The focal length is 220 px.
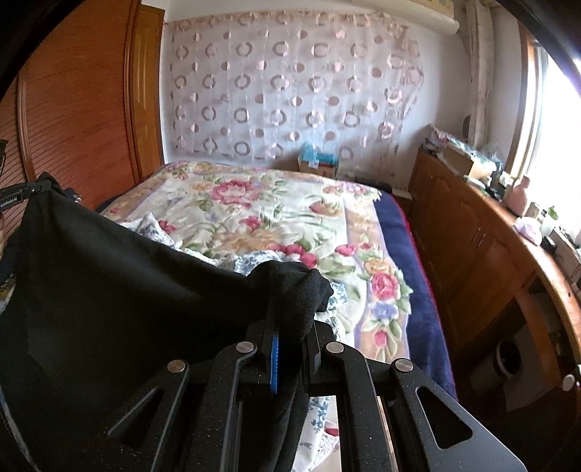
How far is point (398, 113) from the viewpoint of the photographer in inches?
59.20

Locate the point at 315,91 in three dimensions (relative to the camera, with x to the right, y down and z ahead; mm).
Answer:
(230, -1277, 1525)

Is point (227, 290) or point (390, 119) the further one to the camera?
point (390, 119)

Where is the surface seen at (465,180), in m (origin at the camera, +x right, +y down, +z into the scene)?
(1.161, -0.442, 1.095)

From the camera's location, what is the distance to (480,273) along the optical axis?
0.895 meters

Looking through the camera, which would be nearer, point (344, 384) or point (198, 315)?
point (344, 384)

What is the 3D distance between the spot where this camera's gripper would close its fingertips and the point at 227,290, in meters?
0.059

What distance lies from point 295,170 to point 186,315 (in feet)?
6.548

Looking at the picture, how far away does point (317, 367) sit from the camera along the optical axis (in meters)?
0.078

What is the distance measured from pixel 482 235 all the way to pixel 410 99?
1.279 m

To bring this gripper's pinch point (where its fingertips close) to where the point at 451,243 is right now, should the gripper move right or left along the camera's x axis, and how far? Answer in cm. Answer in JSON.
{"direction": "right", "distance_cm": 105.9}

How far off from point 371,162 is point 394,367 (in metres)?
2.059

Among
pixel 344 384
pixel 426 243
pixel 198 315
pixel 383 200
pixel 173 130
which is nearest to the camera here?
pixel 344 384

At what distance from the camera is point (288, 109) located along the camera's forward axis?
1.654 meters

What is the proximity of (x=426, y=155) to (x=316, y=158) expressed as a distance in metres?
0.948

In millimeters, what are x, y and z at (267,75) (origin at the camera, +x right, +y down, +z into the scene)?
(-154, -1412, 1463)

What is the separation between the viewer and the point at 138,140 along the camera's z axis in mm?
1033

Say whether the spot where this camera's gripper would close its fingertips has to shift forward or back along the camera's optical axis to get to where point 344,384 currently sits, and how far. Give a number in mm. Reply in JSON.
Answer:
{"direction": "back", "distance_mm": 64}

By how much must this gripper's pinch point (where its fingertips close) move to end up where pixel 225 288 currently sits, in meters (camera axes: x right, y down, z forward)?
(-0.047, -0.007, 0.038)

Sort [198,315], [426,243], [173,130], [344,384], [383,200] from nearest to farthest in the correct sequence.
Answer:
[344,384]
[198,315]
[383,200]
[426,243]
[173,130]

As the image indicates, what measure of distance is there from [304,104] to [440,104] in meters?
1.235

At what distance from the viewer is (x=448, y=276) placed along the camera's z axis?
118.9 cm

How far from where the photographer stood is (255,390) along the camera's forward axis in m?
0.069

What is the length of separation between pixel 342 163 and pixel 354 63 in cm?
92.4

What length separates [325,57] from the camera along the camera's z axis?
1315mm

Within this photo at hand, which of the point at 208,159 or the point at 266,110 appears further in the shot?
the point at 208,159

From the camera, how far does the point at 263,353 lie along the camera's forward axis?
0.081 m
